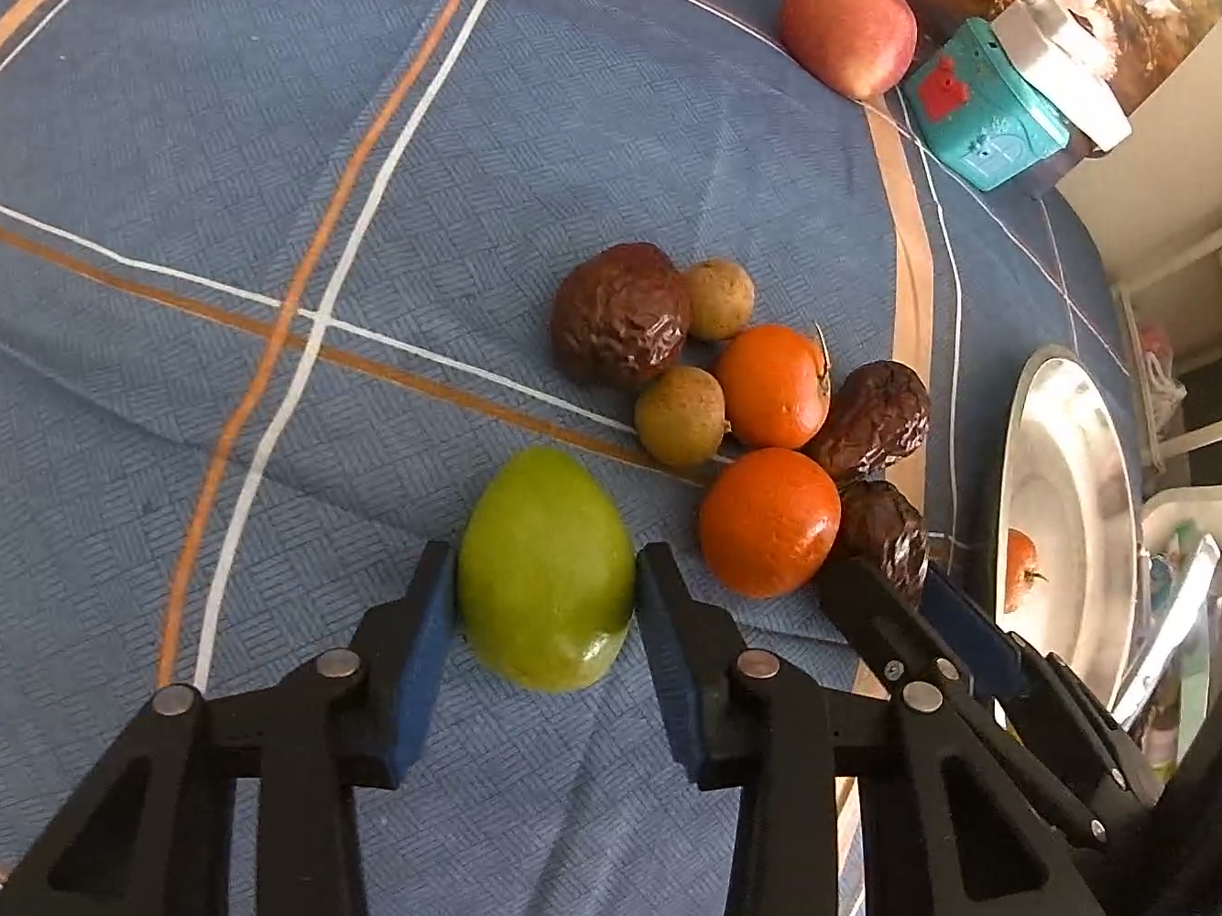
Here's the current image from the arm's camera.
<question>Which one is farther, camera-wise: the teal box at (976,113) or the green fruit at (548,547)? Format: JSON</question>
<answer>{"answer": "teal box"}</answer>
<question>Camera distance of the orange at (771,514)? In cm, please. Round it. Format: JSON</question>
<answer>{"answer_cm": 12}</answer>
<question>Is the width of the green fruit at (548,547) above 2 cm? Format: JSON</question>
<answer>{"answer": true}</answer>
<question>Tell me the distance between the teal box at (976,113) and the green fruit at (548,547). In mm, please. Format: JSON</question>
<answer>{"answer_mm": 324}</answer>
